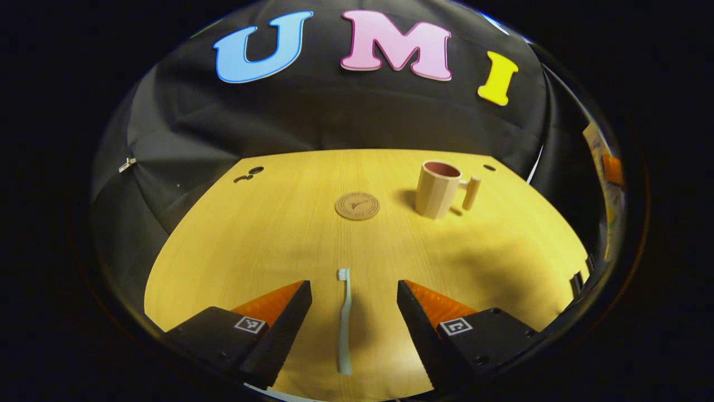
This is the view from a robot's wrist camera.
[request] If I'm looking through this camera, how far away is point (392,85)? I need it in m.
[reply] 0.426 meters
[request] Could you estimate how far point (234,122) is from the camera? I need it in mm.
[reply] 449 millimeters
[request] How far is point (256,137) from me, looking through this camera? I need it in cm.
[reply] 53.3 centimeters
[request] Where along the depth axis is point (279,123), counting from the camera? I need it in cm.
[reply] 51.0 centimeters
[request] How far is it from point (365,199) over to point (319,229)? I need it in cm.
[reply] 13.3 centimeters
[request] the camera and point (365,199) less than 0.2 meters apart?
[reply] no
